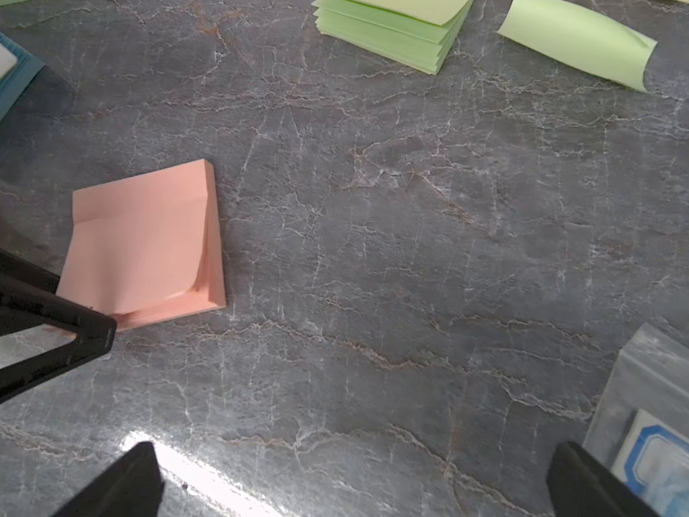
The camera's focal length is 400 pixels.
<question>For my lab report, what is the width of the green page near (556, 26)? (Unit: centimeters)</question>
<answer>~3.1 centimeters</answer>
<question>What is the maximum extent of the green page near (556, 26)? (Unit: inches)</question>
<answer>~3.0 inches</answer>
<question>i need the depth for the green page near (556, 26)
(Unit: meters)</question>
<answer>~0.218 meters</answer>
